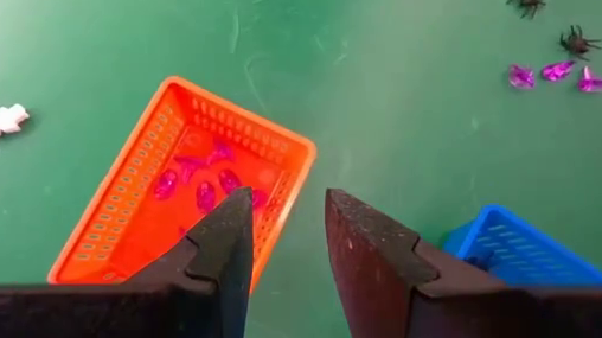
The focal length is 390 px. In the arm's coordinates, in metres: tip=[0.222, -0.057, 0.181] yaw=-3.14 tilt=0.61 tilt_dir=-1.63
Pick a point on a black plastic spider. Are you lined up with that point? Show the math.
Black plastic spider: pixel (575, 43)
Spot straight below the gripper: (262, 224)
Gap right in the image ≈ 0.271 m
Gap up in the image ≈ 0.152 m
Image right, in the arm's axes = (cos(yaw), sin(yaw)) = (cos(-3.14), sin(-3.14)) = (-1.000, -0.002)
Image up, in the arm's axes = (-sin(yaw), cos(yaw)) = (0.002, -1.000)
Move = gap right * image right + gap up * image up = 0.271 * (-1.000, -0.002) + 0.152 * (0.002, -1.000) = (-0.271, -0.153) m
Goal = tip + move = (0.222, -0.057) + (-0.271, -0.153) = (-0.049, -0.210) m
Length of the move = sqrt((-0.271)^2 + (-0.153)^2) = 0.311 m
Lined up (within 0.02 m)? 0.311 >= 0.02, so no
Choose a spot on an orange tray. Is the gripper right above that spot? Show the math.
Orange tray: pixel (132, 227)
Spot straight below the gripper: (262, 224)
Gap right in the image ≈ -0.095 m
Gap up in the image ≈ -0.001 m
Image right, in the arm's axes = (cos(yaw), sin(yaw)) = (cos(-3.14), sin(-3.14)) = (-1.000, -0.002)
Image up, in the arm's axes = (-sin(yaw), cos(yaw)) = (0.002, -1.000)
Move = gap right * image right + gap up * image up = -0.095 * (-1.000, -0.002) + (-0.001) * (0.002, -1.000) = (0.095, 0.001) m
Goal = tip + move = (0.222, -0.057) + (0.095, 0.001) = (0.317, -0.056) m
Length of the move = sqrt(0.095^2 + 0.001^2) = 0.095 m
Lined up (within 0.02 m)? 0.095 >= 0.02, so no
